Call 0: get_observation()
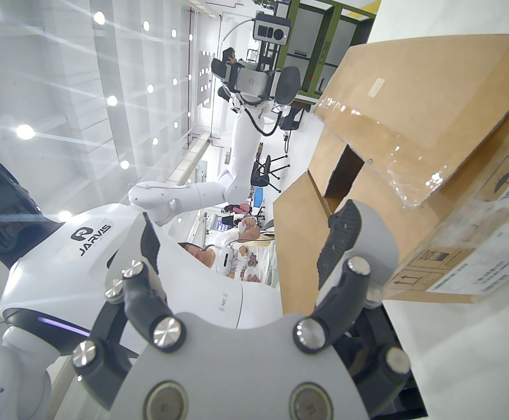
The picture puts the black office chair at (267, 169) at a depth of 3.3 meters.
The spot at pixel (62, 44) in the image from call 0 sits 2.9 meters from the camera.
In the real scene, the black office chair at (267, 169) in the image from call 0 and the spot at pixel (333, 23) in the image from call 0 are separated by 2.2 meters, point to point.
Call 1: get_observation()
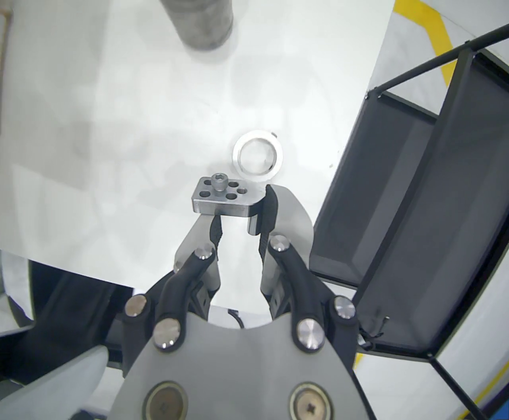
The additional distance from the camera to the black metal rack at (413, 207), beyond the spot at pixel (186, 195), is 0.2 meters.
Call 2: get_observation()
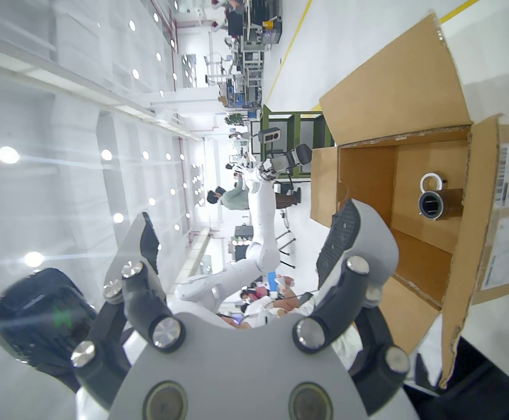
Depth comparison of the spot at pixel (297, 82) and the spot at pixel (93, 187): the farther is the spot at pixel (93, 187).
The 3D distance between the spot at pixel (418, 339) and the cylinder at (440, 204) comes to 0.2 meters.
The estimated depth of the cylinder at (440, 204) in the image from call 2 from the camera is 0.3 meters.
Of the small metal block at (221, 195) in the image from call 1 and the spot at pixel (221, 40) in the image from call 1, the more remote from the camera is the spot at pixel (221, 40) in the image from call 1.
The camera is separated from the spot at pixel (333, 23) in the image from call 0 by 1.2 meters.
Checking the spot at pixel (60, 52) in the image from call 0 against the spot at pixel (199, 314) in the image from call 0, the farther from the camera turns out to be the spot at pixel (60, 52) in the image from call 0.
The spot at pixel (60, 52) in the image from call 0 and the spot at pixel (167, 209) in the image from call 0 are 4.6 meters apart.
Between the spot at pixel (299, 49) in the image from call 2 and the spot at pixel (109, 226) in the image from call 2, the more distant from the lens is the spot at pixel (109, 226) in the image from call 2.
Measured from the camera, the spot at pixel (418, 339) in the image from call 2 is 0.2 meters away.
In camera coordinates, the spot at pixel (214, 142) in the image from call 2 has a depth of 6.5 meters.
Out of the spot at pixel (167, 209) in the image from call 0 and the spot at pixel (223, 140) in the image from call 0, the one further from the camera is the spot at pixel (223, 140) in the image from call 0.
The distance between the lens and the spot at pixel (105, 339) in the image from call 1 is 0.5 meters.
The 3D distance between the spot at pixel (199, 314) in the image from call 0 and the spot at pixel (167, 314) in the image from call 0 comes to 0.4 meters.
